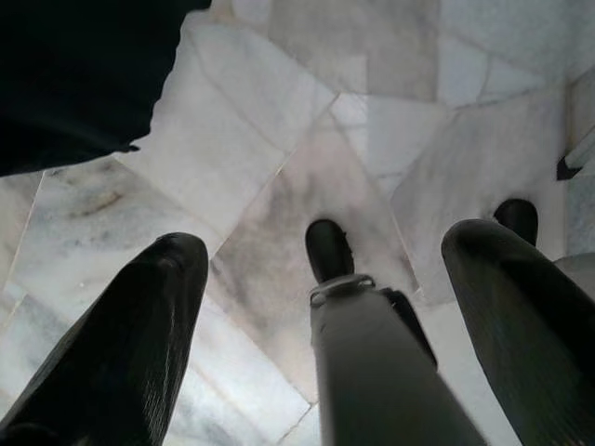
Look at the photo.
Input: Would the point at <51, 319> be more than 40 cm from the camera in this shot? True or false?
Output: True
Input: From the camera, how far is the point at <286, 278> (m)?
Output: 0.644 m from the camera.
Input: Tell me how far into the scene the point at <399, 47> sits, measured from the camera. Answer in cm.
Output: 58.7 cm, roughly.
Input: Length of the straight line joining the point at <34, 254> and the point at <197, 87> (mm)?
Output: About 419 mm.
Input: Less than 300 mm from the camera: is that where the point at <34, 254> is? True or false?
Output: False
